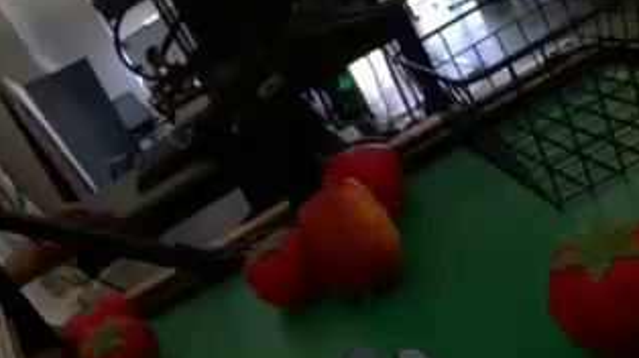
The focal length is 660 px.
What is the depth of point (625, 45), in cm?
68.1
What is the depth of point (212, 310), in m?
0.691
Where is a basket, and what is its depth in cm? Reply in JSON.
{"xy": [609, 96], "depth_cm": 58.9}
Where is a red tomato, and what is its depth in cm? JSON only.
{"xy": [603, 265], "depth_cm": 29.7}
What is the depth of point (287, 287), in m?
0.558
